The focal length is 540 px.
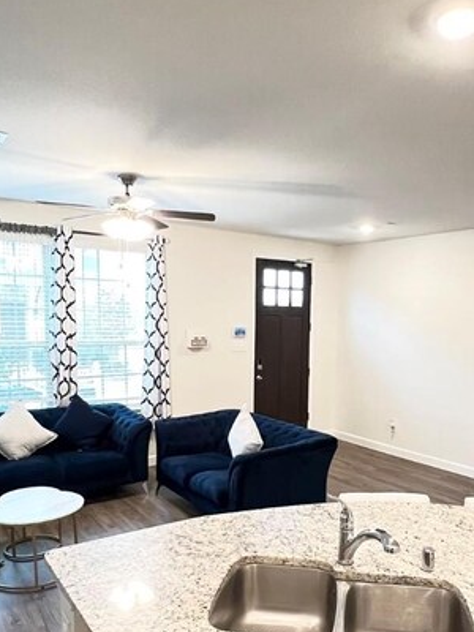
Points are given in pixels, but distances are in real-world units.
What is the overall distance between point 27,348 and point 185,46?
4.09m

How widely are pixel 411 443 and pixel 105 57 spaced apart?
547 cm

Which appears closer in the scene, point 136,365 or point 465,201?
point 465,201

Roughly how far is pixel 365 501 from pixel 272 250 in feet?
16.6

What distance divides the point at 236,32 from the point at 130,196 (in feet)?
6.57

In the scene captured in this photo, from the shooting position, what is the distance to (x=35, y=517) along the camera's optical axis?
3.38 meters

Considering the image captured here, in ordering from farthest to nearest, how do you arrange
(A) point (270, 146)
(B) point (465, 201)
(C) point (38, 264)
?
(C) point (38, 264)
(B) point (465, 201)
(A) point (270, 146)

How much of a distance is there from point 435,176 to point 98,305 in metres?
3.70

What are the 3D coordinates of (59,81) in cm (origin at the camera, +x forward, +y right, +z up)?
(262, -76, 100)

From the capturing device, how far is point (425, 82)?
2.38 metres

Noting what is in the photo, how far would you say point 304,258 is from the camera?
7311 millimetres

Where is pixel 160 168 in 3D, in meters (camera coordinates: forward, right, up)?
(3.94, -0.49, 0.98)

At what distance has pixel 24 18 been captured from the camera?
2120 mm

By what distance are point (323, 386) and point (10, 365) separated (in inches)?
159

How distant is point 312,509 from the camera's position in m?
2.20

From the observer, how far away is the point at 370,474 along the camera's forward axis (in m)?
5.69

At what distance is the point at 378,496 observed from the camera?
7.54 feet

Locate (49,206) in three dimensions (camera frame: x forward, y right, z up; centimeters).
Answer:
(569, -178, 101)

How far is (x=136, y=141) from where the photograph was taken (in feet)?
11.1

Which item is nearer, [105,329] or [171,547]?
[171,547]

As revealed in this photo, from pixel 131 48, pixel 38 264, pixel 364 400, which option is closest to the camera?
pixel 131 48

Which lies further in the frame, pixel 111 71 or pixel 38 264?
pixel 38 264

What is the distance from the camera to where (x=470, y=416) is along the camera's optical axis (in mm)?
5657
